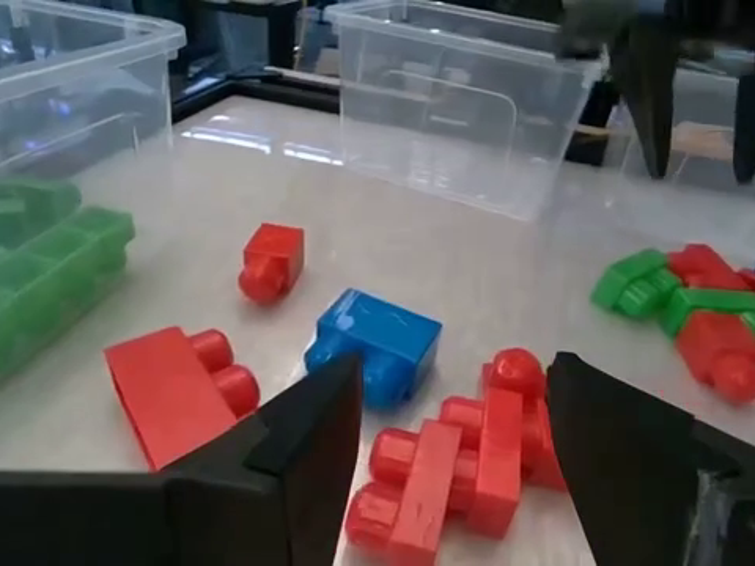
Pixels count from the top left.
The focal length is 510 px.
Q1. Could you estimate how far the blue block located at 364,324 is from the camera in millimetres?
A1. 296 mm.

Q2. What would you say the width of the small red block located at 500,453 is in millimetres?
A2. 19 mm.

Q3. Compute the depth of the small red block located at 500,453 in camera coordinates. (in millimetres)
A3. 236 mm.

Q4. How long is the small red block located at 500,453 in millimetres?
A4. 69 mm.

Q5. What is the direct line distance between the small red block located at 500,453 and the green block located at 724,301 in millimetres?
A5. 220 mm.

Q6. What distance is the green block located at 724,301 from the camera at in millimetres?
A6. 347 mm.

